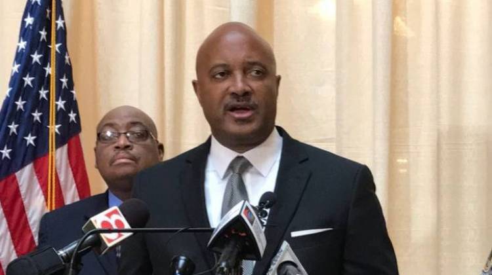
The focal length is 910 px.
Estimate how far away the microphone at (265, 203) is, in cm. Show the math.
Opposite edges: (273, 192), (260, 217)
True size parallel to the image plane ≈ 8.3 cm
Apparent size = sqrt((273 - 260)^2 + (217 - 192)^2) = 28 px
Distance = focal length * true size / apparent size = 910 * 8.3 / 28 = 269.8 cm
